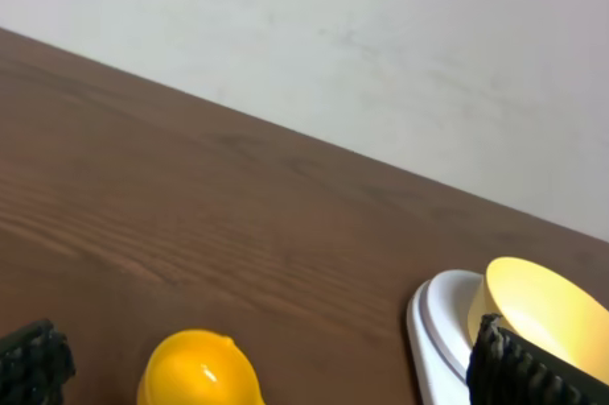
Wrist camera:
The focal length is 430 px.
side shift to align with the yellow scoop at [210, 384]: 3.5 centimetres left
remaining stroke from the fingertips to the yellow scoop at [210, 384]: 10.2 centimetres
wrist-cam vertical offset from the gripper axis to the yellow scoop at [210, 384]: 13.0 centimetres down
